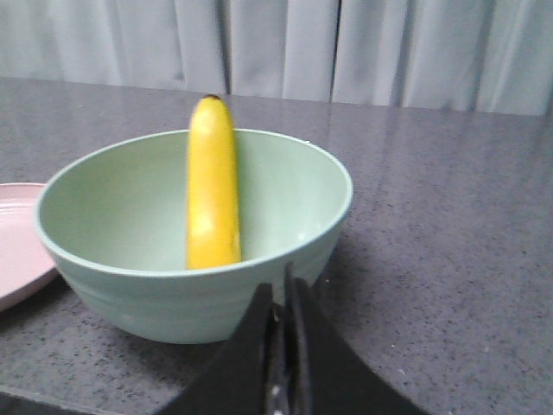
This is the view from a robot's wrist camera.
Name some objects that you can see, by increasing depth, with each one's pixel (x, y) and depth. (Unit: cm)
- yellow banana: [212, 229]; 30.6 cm
- light green bowl: [111, 221]; 32.8 cm
- pink plate: [25, 265]; 35.3 cm
- white curtain: [482, 55]; 68.9 cm

